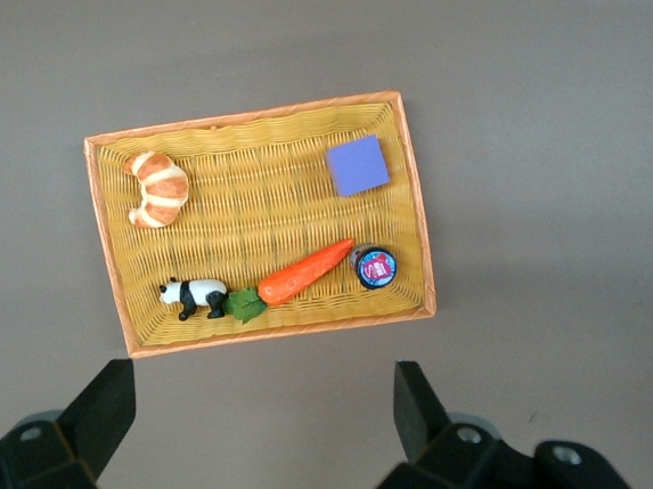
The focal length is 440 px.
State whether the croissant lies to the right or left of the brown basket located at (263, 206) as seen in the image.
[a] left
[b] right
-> a
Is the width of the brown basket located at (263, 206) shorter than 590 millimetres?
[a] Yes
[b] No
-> a
